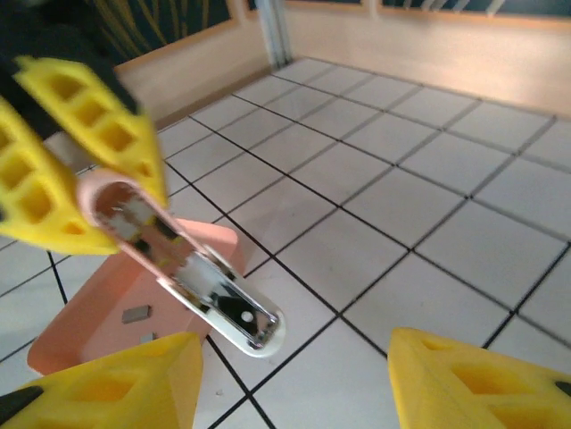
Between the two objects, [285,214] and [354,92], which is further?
[354,92]

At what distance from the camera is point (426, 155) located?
45.0 cm

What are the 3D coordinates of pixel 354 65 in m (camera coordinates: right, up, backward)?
(0.135, 0.296, -0.683)

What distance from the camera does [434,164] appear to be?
0.434m

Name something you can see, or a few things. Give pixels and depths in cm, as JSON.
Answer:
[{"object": "tray", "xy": [80, 335], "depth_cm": 33.4}, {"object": "stapler", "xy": [213, 295], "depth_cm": 16.6}]

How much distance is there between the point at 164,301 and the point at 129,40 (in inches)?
20.04

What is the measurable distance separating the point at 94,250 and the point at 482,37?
55.1 centimetres

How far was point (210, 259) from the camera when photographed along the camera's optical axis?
0.546 ft

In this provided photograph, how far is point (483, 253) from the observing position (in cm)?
32.9

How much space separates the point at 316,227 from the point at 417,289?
0.128 m

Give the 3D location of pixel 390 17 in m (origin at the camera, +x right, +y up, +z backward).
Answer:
(0.171, 0.326, -0.568)

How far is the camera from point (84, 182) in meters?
0.125

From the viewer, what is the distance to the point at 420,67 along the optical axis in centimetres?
57.3

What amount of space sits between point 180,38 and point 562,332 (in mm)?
728

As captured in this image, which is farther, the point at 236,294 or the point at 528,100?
the point at 528,100

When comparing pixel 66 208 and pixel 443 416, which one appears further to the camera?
pixel 66 208

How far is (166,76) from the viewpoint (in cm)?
69.2

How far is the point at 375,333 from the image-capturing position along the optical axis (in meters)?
0.294
